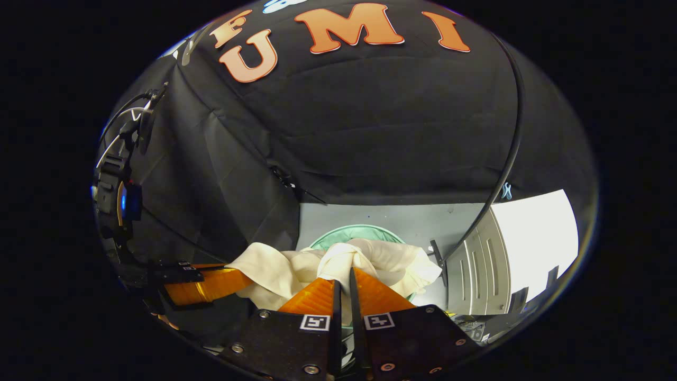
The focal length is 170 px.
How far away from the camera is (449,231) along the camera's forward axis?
0.995m

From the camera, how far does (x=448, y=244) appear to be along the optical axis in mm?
951

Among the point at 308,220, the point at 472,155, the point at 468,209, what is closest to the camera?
the point at 472,155

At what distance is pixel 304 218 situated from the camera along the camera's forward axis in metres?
1.486

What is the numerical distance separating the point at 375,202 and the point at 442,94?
0.914m

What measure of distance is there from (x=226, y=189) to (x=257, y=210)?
28.0 centimetres

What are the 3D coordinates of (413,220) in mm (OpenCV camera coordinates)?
(539, 213, 1156)

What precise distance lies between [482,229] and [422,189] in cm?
60.5

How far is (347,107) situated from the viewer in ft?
2.066

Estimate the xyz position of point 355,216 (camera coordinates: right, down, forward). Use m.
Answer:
(0.125, 0.192, 1.335)

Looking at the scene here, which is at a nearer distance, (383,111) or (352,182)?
(383,111)

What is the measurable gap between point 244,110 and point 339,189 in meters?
0.821

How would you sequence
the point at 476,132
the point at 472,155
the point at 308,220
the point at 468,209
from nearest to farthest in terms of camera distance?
the point at 476,132
the point at 472,155
the point at 468,209
the point at 308,220

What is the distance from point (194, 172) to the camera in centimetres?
62.9

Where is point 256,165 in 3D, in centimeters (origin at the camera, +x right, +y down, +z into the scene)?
(-49.9, -19.7, 92.0)

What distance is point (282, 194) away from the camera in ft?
3.820

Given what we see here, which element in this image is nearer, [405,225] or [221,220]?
[221,220]

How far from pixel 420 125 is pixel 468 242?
0.604 m

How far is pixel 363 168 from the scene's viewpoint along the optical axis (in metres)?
0.929

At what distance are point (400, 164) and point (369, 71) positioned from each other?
0.559 m

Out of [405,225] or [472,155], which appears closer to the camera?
[472,155]

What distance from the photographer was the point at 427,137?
0.678 m

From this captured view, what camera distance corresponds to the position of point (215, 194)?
0.755 metres
